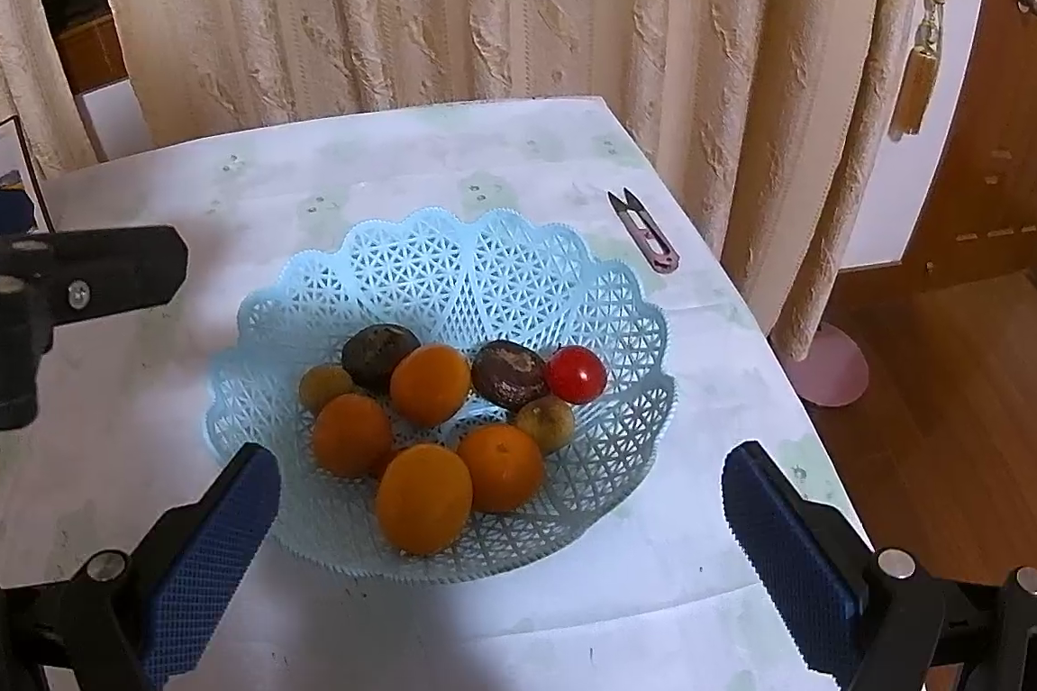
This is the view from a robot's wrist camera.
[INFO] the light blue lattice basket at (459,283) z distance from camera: 32.0 centimetres.
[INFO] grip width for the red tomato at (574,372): 2.8 centimetres.
